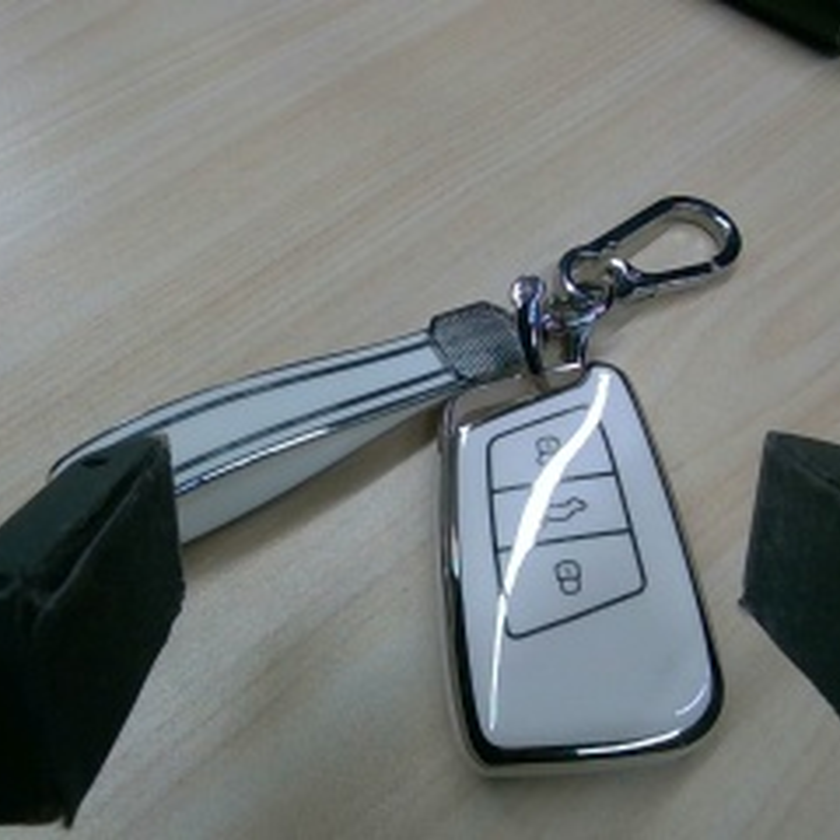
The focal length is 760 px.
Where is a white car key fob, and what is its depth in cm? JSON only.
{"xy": [582, 666], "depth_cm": 11.2}
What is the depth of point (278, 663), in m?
0.124
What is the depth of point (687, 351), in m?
0.154
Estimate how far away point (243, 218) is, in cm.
17.2
